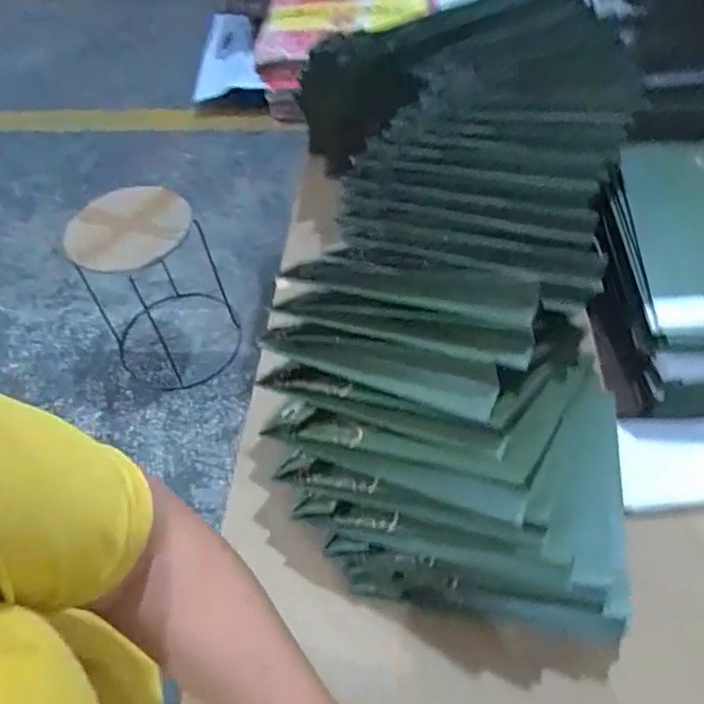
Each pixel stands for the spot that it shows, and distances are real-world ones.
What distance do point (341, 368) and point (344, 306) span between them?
62 millimetres

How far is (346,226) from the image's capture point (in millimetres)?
610

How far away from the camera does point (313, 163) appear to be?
968mm

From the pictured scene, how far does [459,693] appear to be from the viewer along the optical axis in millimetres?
532

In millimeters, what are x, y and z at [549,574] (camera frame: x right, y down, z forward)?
(165, 186, 486)

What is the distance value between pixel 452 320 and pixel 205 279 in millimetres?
1268

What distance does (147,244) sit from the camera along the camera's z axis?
1218 mm

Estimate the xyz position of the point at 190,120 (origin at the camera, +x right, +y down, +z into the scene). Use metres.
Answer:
(-0.587, -0.839, 2.109)

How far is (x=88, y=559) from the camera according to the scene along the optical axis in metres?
0.28

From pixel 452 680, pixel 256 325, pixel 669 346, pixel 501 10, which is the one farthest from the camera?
pixel 256 325

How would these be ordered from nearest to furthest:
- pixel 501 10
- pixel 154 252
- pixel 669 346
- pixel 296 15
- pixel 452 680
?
pixel 452 680
pixel 669 346
pixel 501 10
pixel 296 15
pixel 154 252

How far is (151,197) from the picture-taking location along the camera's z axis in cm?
129.5

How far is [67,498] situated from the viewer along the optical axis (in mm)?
273

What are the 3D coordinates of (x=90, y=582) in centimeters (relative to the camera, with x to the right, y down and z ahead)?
(-12.8, 11.3, 28.5)

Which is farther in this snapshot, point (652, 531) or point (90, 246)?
point (90, 246)

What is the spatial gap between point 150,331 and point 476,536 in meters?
1.26

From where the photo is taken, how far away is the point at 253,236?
1.83 meters

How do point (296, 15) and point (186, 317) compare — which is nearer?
point (296, 15)

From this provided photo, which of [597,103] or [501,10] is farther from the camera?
[501,10]

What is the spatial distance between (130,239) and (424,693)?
3.386ft

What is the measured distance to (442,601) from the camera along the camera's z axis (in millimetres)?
564

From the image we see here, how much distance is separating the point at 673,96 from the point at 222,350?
1.13 metres

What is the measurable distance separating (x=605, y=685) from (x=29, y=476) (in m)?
0.52
